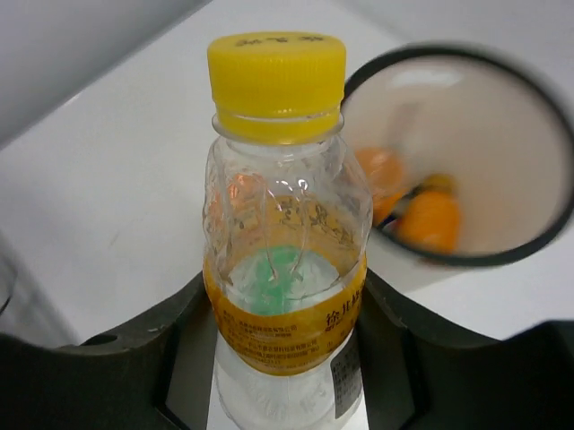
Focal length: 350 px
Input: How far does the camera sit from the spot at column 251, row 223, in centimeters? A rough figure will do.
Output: 10 cm.
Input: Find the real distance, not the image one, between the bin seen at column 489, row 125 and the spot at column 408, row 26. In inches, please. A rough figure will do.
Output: 14 in.
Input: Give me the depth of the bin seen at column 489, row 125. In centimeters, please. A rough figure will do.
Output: 33 cm.
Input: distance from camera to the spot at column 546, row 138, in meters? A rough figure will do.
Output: 0.28 m.
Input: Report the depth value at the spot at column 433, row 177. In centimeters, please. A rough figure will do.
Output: 42 cm.
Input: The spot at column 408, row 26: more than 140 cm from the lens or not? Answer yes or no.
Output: No.
